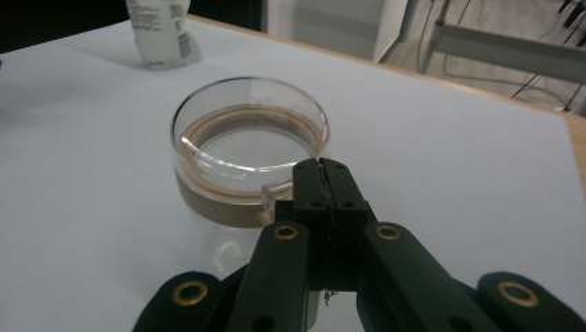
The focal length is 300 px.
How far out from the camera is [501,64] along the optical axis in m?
1.431

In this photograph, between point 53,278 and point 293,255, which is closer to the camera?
point 293,255

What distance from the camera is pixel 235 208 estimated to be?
11.5cm

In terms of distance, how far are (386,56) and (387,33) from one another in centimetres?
21.0

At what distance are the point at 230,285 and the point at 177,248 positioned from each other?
6.77 inches

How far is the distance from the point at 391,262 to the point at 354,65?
1.449 feet

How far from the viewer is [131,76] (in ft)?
1.301

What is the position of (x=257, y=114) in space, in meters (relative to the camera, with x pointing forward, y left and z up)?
(0.173, 0.020, 0.030)

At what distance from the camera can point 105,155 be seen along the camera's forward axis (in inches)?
11.13

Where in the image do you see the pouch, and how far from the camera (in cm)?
(162,32), 38.8 cm

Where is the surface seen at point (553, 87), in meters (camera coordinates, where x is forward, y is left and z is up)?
(1.862, -1.629, 0.485)

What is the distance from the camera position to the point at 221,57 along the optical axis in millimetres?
459

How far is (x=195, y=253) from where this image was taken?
212 millimetres

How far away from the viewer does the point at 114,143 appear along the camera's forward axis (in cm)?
29.7

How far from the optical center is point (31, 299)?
18.4cm

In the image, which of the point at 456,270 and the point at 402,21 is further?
the point at 402,21

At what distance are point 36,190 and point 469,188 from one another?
375 mm

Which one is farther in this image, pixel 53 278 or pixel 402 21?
pixel 402 21
